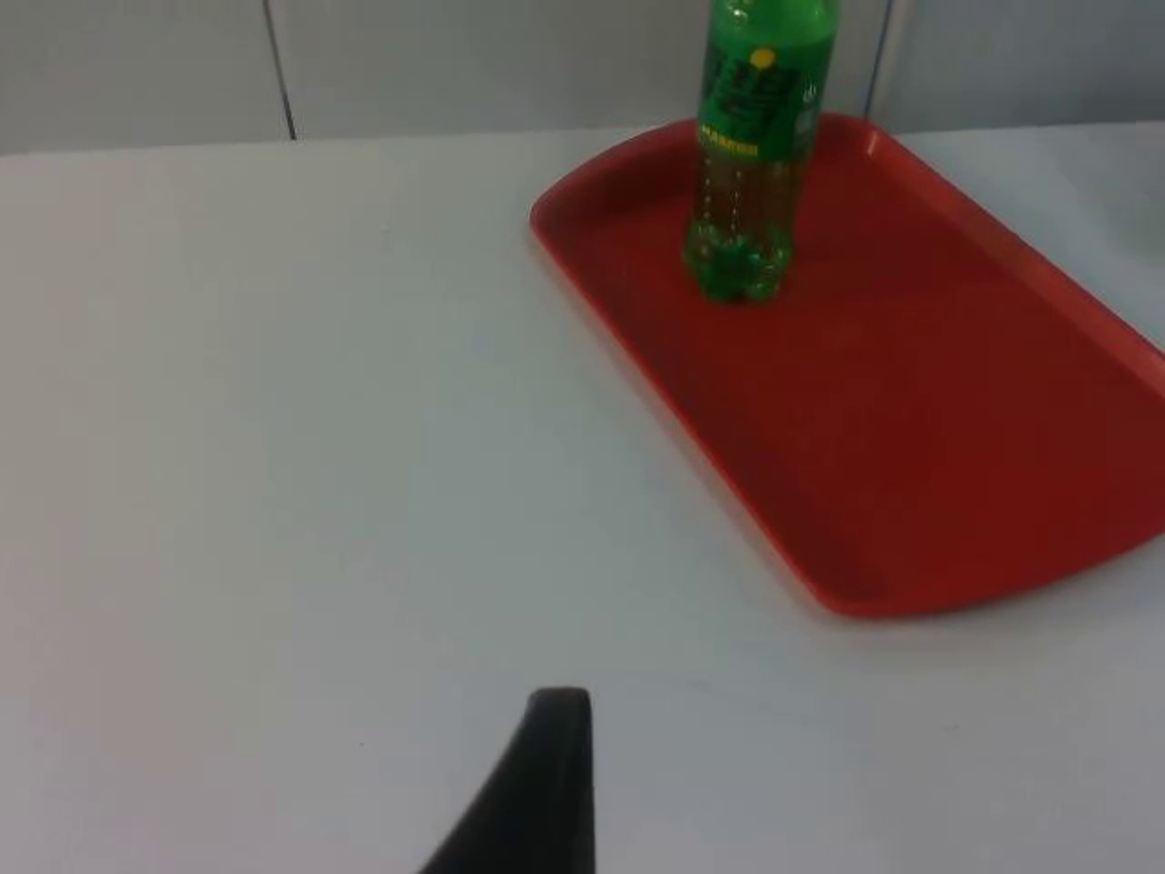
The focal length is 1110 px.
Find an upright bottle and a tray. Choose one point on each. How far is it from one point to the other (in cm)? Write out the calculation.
Upright bottle: at (756, 148), depth ≈ 56.0 cm
Tray: at (947, 419), depth ≈ 57.4 cm
Gap across the image ≈ 16.8 cm
Depth gap = 57.4 - 56.0 = 1.4 cm
Straight-line distance = sqrt(gap across the image^2 + depth gap^2) = sqrt(16.8^2 + 1.4^2) = 16.9 cm
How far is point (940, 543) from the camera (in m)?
0.518
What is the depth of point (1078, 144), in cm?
76.1
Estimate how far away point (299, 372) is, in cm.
59.0
